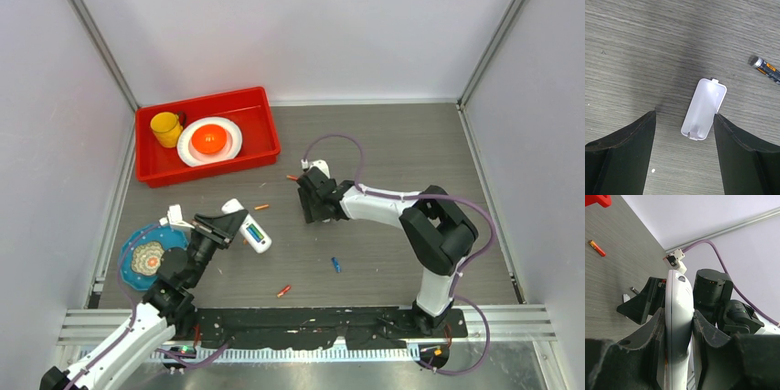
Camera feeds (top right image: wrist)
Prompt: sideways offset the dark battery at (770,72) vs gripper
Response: right: 7.6 cm

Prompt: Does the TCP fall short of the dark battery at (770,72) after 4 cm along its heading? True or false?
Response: false

